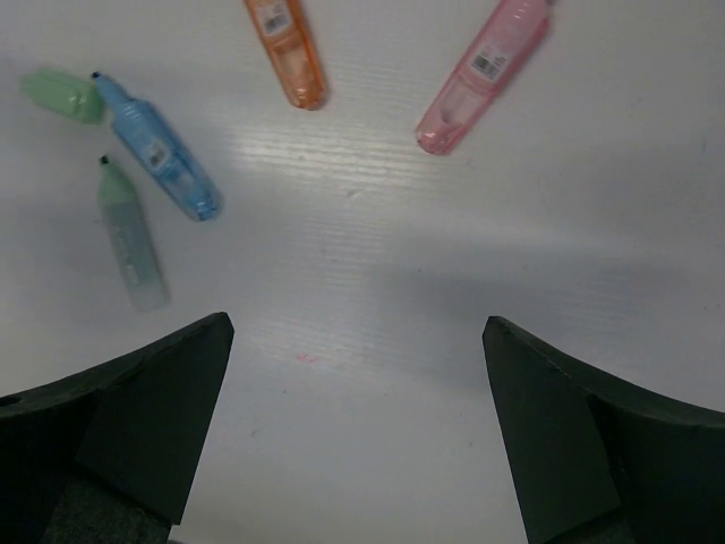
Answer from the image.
How far back from the lens is the stubby orange plastic marker at pixel [280, 23] in cm?
=> 23.6 centimeters
How long is the translucent blue marker at pixel [139, 125] in reality in cm?
=> 11.5 centimeters
Please compute the straight-line distance between the green cap at pixel [57, 91] and the stubby orange plastic marker at pixel [280, 23]. (Unit: cm)
=> 14.9 centimeters
Measure the width of the translucent blue marker at pixel [139, 125] from the image. (Unit: cm)
=> 2.7 centimeters
Please report the distance between the lens and the translucent blue marker at pixel [139, 125]. (Unit: cm)
=> 26.4 centimeters
